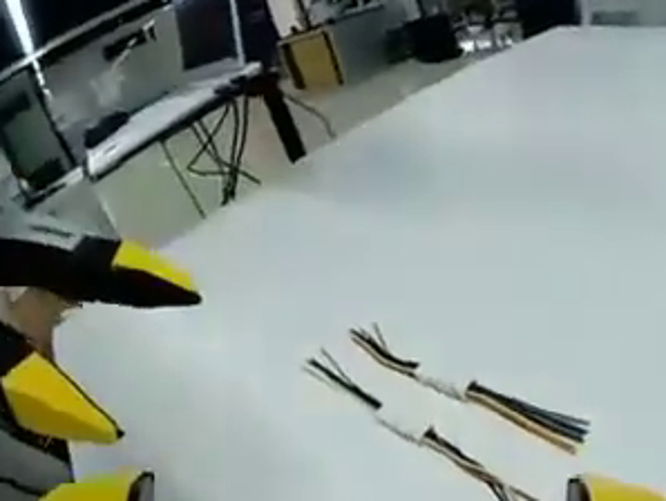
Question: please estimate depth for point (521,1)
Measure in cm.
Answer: Roughly 353.5 cm.

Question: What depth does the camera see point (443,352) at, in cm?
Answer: Estimated at 27.0 cm.

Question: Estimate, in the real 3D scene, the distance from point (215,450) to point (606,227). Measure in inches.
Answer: Straight line: 12.2 in.

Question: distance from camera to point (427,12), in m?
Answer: Close to 4.689 m.

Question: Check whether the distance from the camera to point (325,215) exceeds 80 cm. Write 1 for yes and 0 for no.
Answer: 0

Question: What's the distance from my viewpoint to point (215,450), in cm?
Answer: 26.6 cm or so.

